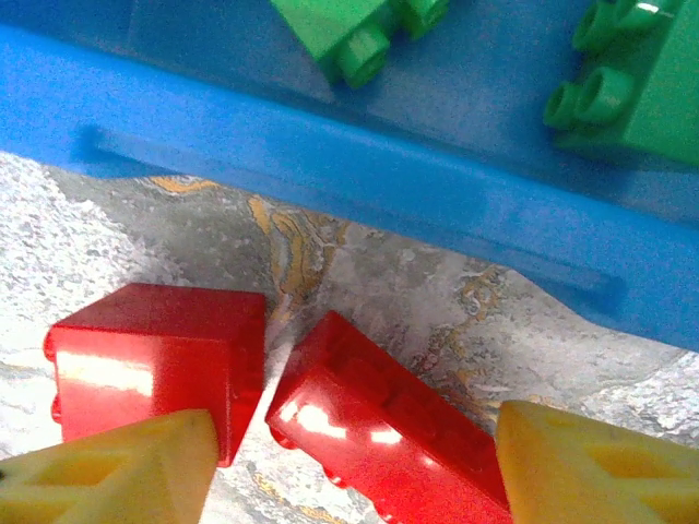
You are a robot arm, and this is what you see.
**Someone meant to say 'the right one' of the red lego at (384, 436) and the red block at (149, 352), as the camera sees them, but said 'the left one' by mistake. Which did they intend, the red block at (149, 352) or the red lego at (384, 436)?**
the red lego

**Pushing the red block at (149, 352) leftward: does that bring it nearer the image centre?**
no

